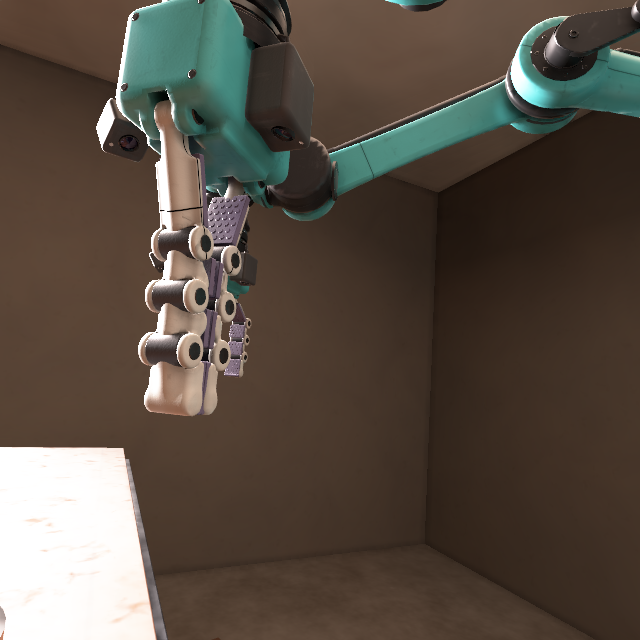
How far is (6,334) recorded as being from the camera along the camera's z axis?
6.887 ft

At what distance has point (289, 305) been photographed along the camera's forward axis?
2.79m

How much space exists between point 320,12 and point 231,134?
6.914ft

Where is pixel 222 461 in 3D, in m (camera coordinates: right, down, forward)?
(-0.574, 0.833, 2.500)

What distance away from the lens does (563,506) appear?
87.10 inches

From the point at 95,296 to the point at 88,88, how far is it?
3.857 ft

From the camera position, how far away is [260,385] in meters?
2.65

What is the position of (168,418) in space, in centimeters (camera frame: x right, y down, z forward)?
(-85.4, 55.5, 239.2)

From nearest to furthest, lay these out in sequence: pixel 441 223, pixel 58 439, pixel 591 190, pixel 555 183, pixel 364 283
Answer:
pixel 58 439
pixel 591 190
pixel 555 183
pixel 364 283
pixel 441 223

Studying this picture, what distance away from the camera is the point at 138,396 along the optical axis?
233.5cm

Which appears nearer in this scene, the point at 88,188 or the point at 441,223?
the point at 88,188

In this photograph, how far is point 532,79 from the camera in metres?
0.48

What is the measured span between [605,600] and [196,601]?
6.337ft

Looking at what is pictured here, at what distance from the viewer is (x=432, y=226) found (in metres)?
3.41

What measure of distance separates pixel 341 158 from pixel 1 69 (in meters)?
2.59

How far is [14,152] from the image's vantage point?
7.184 ft

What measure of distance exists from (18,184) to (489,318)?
2835 millimetres

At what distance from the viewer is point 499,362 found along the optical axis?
2698 mm

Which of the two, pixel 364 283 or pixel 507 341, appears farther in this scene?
pixel 364 283

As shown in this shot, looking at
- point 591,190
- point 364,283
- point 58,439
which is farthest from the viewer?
point 364,283

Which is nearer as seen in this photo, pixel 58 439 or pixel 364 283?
pixel 58 439

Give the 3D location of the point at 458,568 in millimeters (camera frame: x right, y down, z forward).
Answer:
(876, 1572, 2685)

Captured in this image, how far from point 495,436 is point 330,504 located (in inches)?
44.92
